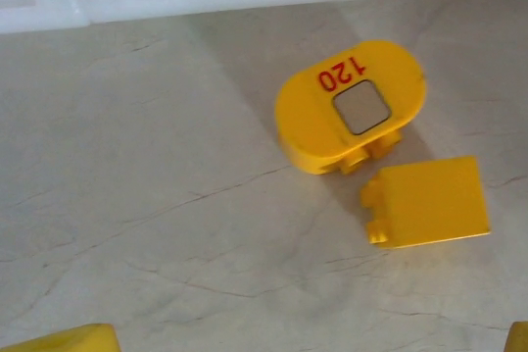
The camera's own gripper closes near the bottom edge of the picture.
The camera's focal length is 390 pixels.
Would you say the yellow oval lego near (351, 105) is less than 0.05 metres from the gripper's fingertips? Answer: Nope.
After going 0.1 metres forward, am I still short of the yellow square lego near (426, 201)? Answer: Nope.
Which side would I find the yellow square lego near (426, 201) on relative to my fingers, left or right? Answer: right
Gripper frame: the yellow square lego near (426, 201)'s up/down offset from the tool axis (m)? Number only. Use signs: + is up. Answer: +0.006
